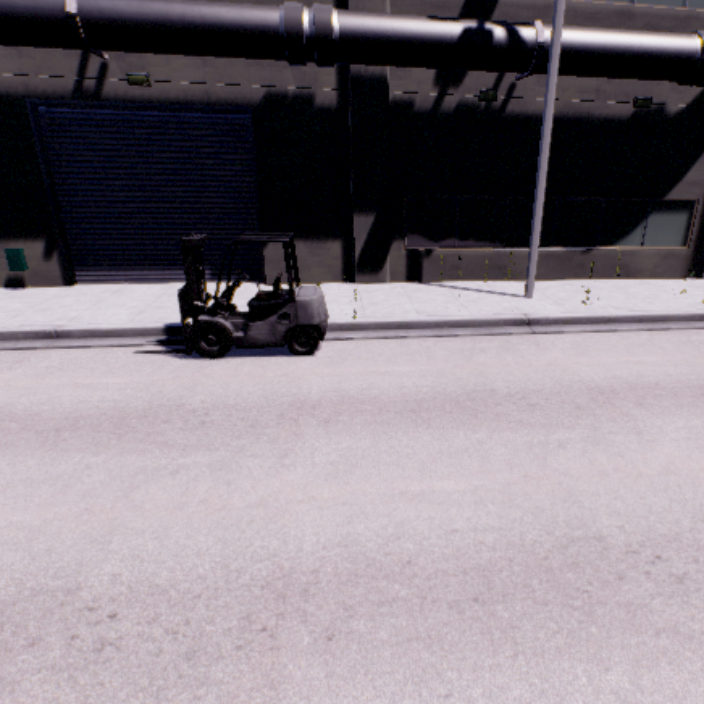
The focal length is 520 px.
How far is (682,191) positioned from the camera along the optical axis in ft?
47.9

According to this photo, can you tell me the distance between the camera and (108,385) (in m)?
9.20

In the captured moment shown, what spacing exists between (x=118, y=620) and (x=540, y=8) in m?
15.4

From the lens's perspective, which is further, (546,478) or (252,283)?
(252,283)

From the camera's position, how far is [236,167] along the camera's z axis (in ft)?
47.0

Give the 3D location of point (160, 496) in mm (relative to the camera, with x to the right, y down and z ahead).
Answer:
(-2114, 1654, 6114)

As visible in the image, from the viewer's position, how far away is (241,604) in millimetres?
4537

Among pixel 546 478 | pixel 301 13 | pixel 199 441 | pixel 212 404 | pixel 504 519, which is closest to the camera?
pixel 504 519

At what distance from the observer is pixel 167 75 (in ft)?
43.7

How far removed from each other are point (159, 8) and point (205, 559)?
453 inches

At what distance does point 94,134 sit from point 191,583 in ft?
41.9

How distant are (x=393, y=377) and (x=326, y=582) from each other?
16.0 ft

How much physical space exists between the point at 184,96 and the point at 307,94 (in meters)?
2.95

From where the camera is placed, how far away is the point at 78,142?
553 inches

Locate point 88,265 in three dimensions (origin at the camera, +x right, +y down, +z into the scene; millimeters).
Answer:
(-6954, -2273, 15049)

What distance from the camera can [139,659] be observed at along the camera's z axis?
13.5 feet

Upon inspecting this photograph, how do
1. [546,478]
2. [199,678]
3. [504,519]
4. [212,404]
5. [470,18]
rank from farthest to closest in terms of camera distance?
1. [470,18]
2. [212,404]
3. [546,478]
4. [504,519]
5. [199,678]

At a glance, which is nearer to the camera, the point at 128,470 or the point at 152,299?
the point at 128,470

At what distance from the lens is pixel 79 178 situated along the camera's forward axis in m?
14.3

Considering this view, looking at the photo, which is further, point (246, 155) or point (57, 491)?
point (246, 155)

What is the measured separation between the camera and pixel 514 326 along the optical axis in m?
11.6

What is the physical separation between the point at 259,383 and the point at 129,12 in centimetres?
849

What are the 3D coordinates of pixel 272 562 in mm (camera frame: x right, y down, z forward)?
(-730, 2022, 4991)
